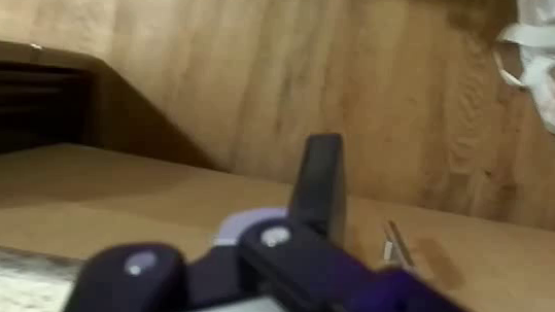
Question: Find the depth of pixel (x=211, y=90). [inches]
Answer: Around 50.4 inches.

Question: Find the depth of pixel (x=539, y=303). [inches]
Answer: Around 26.0 inches.

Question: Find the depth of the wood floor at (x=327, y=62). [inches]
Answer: Around 49.8 inches.

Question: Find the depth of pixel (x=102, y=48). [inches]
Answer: Around 50.7 inches.

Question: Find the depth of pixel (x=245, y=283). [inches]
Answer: Around 4.5 inches.

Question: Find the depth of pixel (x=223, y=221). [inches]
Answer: Around 31.3 inches.

